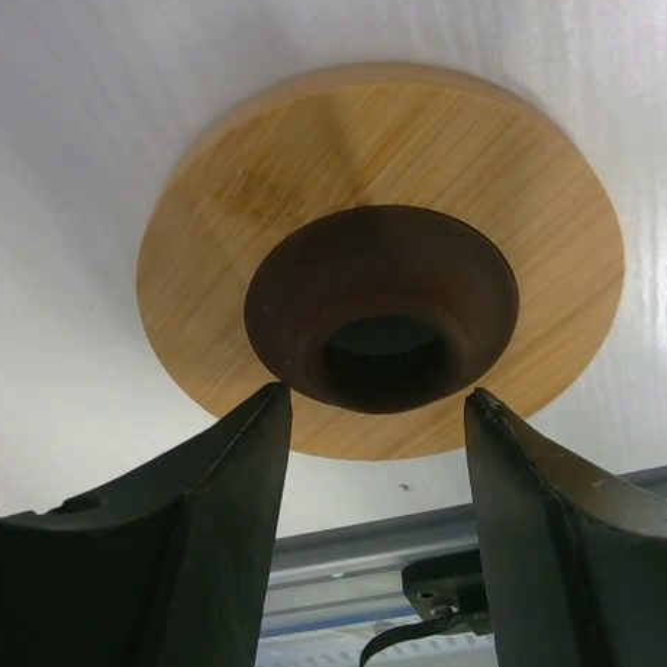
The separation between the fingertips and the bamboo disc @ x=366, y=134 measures 7 centimeters.
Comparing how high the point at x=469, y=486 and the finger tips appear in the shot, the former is lower.
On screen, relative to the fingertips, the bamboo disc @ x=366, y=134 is higher.
